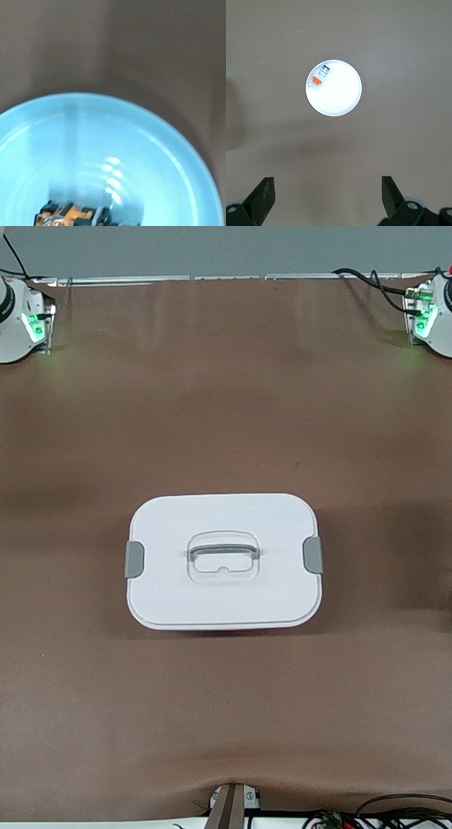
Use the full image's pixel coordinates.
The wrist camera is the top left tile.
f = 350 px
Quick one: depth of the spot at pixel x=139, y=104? 9.2 inches
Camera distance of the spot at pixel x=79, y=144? 9.1 inches
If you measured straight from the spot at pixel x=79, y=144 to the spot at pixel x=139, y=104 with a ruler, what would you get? 1.9 inches
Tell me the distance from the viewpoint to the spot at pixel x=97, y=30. 9.1 inches
